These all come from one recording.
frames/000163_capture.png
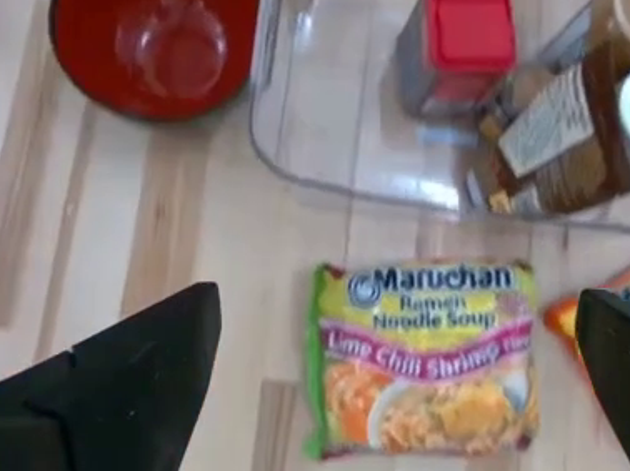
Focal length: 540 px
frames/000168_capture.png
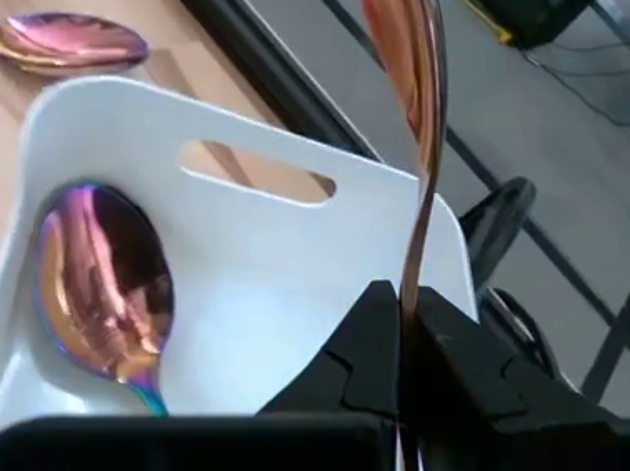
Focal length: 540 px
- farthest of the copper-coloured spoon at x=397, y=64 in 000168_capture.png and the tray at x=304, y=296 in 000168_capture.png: the tray
